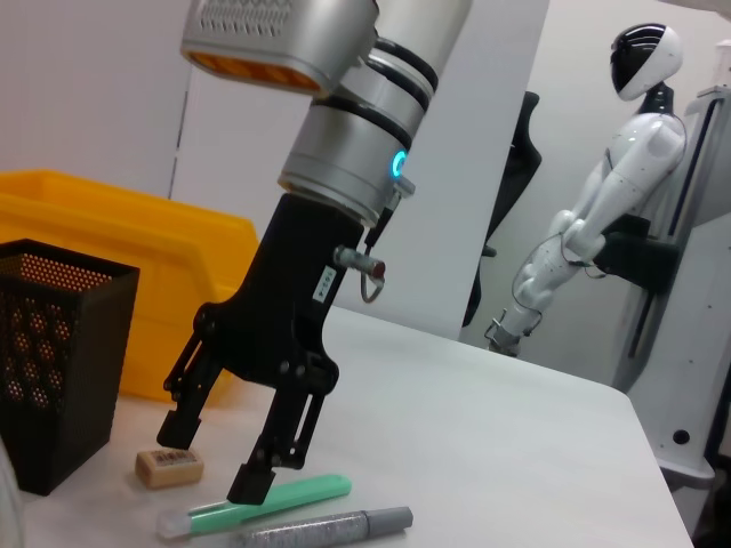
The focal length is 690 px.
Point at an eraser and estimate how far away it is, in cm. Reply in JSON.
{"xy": [168, 468], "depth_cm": 38.5}
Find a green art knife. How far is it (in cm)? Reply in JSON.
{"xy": [274, 502], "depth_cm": 37.8}
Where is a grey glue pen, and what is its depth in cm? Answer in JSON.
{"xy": [324, 528], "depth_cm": 36.7}
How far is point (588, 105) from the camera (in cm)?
231.8
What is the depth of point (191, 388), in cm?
35.9
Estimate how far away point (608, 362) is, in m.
2.093
